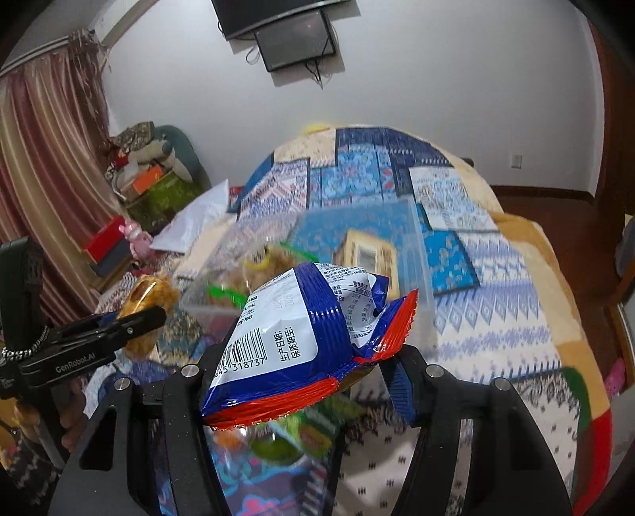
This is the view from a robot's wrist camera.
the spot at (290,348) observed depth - 75 mm.
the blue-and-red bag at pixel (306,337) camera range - 77 mm.
